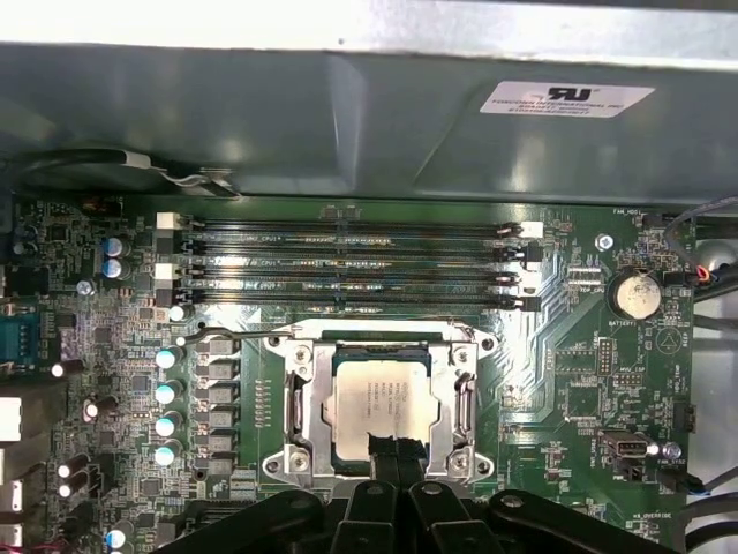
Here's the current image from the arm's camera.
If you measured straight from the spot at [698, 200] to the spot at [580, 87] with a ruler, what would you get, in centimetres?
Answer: The distance is about 14.8 centimetres.
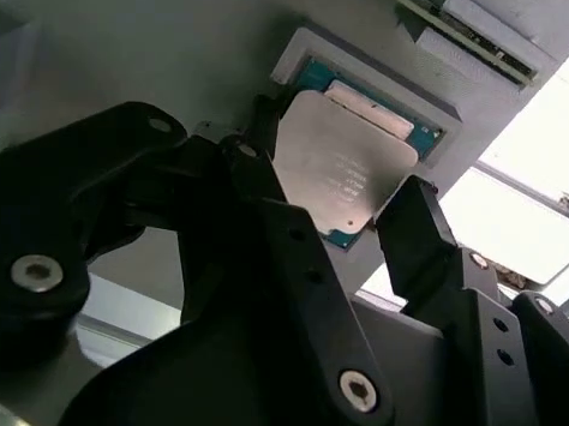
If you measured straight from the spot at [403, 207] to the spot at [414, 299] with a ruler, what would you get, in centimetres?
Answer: The distance is about 3.4 centimetres.
